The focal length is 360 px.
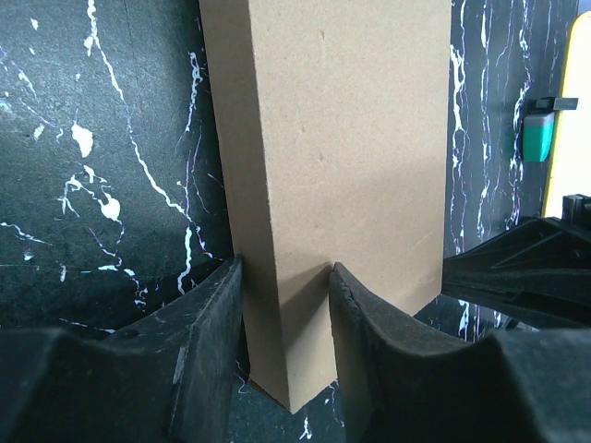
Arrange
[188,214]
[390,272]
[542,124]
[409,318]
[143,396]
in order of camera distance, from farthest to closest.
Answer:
[542,124] → [390,272] → [188,214] → [409,318] → [143,396]

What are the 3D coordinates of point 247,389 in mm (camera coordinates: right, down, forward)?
(-19, 77, 167)

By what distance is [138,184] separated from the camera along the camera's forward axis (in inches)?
4.69

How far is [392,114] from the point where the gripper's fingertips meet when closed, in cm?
8.2

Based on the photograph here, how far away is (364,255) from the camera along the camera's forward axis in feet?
0.52

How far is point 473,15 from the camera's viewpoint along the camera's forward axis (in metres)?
0.27

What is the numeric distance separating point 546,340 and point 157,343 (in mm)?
59

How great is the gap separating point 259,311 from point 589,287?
0.17m

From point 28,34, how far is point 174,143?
1.90 inches

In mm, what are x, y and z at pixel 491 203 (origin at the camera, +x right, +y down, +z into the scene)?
(206, -21, 364)

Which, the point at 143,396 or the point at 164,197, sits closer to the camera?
the point at 143,396

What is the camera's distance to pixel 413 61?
16.2 centimetres

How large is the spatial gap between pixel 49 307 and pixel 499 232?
1.373 feet

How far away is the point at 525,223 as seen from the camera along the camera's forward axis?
0.24 meters

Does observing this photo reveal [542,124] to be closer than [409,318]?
No

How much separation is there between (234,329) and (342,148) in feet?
0.25

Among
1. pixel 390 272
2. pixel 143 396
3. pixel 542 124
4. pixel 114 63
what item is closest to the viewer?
pixel 143 396

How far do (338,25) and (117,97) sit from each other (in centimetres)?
7.9

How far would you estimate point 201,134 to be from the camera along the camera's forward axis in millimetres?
132

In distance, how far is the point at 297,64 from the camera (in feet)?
0.39

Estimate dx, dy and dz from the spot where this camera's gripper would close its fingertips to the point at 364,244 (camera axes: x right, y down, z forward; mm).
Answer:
(35, -10, 9)

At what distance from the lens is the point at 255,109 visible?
11.2cm

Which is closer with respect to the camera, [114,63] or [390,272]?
[114,63]

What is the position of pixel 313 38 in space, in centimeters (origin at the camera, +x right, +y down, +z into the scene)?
(0.8, -6.2, 12.0)

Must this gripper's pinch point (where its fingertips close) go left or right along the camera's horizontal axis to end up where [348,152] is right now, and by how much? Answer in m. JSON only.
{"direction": "right", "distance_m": 0.025}

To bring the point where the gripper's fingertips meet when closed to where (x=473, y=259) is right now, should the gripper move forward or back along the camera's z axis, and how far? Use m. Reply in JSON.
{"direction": "forward", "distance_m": 0.084}

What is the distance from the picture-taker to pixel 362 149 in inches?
5.80
